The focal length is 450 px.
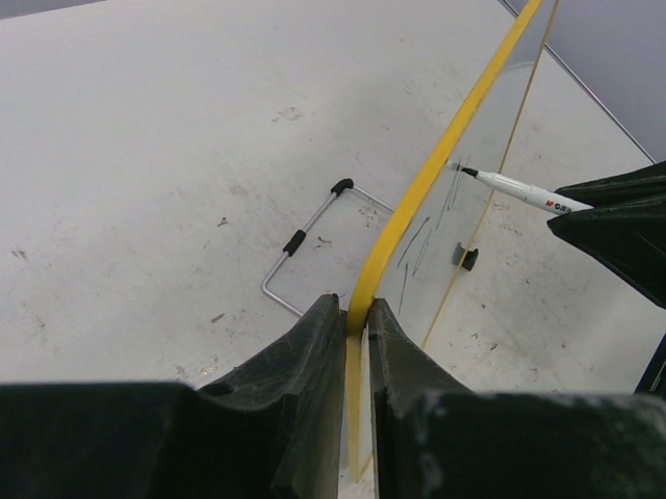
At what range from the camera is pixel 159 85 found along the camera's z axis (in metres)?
0.475

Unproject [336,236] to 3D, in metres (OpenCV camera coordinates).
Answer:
(0.005, -0.013, 0.460)

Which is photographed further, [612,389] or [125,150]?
[612,389]

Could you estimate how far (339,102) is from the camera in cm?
54.3

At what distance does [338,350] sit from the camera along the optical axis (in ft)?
0.365

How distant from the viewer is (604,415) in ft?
0.102

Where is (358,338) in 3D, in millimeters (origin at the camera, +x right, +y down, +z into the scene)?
(8, 26, 133)

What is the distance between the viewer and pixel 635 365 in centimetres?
50.6

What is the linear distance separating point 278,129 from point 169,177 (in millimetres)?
129

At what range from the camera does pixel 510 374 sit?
1.476 feet

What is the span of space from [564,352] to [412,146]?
0.299 m

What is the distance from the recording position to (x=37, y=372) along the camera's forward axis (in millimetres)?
336

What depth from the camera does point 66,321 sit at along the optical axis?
35.6 cm

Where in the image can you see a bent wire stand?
(293, 243)

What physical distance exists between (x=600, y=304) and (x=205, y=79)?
534 mm

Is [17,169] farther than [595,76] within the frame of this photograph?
No

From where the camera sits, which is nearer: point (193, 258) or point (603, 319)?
point (193, 258)

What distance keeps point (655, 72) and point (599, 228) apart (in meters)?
0.695
